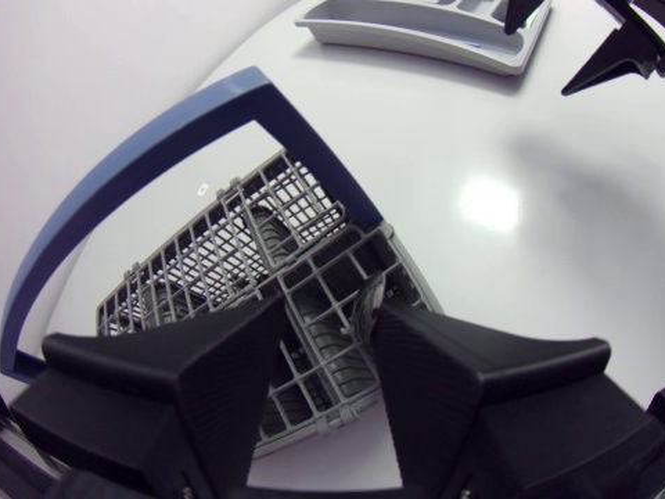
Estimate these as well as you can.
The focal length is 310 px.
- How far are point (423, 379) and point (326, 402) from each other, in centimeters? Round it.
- roughly 7 centimeters
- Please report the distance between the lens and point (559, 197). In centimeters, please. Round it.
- roughly 22 centimeters
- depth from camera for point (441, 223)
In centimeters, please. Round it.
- roughly 26 centimeters
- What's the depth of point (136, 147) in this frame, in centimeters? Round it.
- roughly 7 centimeters
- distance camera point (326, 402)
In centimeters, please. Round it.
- roughly 12 centimeters
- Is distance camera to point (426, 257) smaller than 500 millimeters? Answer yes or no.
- yes
